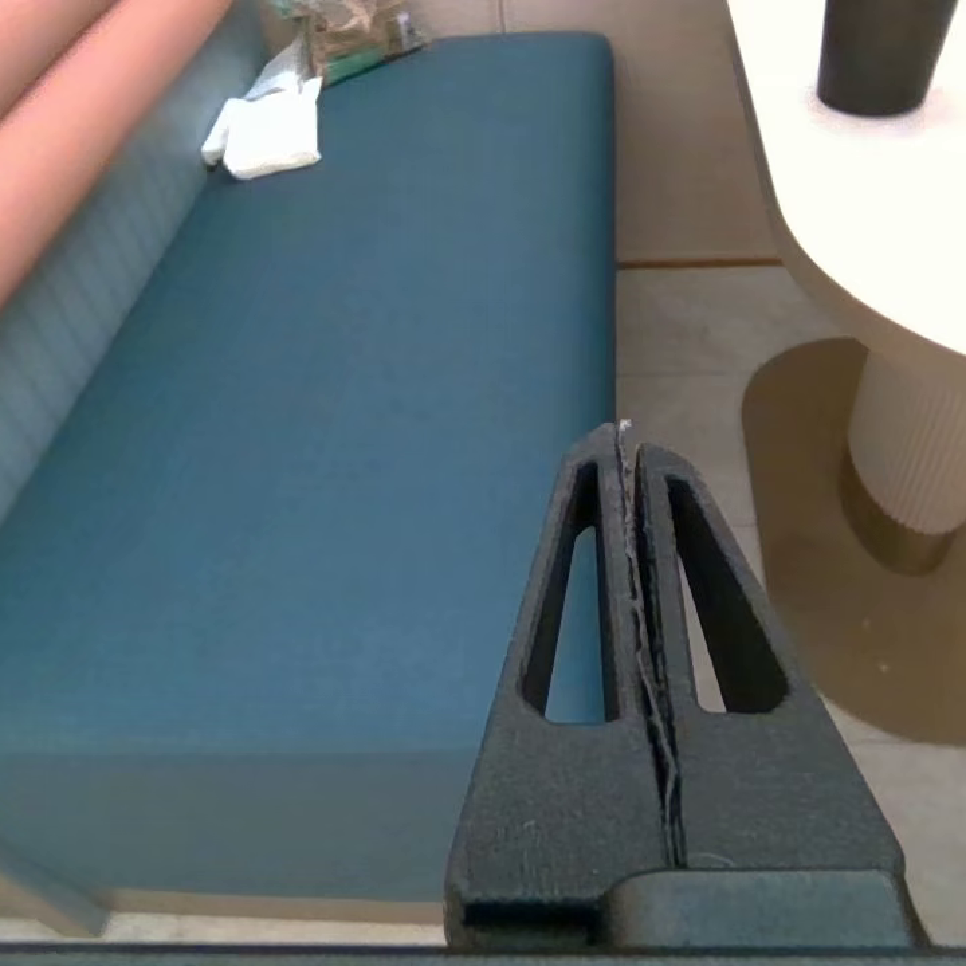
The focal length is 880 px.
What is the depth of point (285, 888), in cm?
71.1
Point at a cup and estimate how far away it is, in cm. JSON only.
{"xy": [880, 55], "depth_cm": 46.0}
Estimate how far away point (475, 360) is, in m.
0.72
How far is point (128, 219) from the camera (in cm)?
83.6
